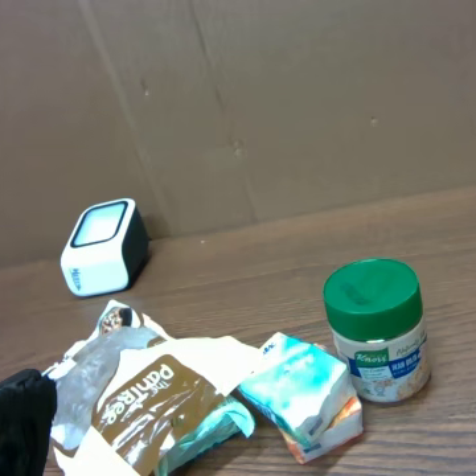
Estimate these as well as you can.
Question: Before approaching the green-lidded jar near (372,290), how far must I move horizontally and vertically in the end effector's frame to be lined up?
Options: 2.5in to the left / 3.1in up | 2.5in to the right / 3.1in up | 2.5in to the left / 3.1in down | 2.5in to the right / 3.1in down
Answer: 2.5in to the right / 3.1in down

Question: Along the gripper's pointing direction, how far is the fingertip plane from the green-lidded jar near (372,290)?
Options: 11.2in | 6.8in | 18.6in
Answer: 6.8in

